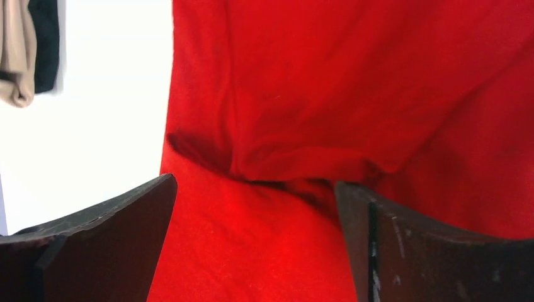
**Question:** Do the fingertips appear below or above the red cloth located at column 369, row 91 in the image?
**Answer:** In the image, the fingertips are below the red cloth located at column 369, row 91.

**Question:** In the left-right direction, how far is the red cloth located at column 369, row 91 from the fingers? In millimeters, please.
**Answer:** Estimate: 63 millimeters to the right.

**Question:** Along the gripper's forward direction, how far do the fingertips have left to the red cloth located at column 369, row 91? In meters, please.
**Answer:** 0.035 meters in the pointing direction.

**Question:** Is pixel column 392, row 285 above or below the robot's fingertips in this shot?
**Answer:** In the shot, pixel column 392, row 285 is below the robot's fingertips.

